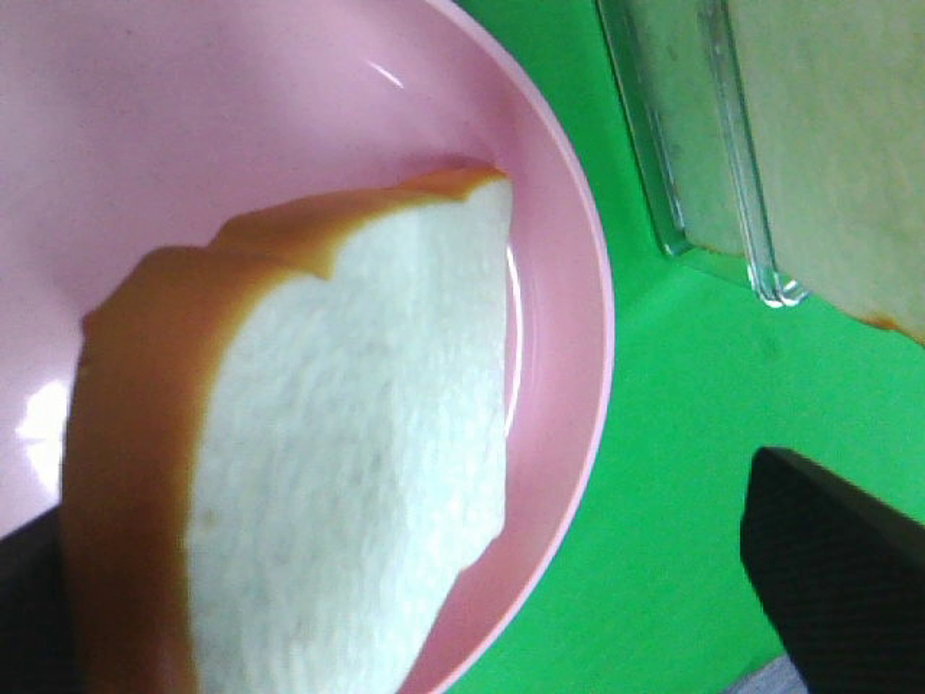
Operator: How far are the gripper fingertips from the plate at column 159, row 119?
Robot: 105 millimeters
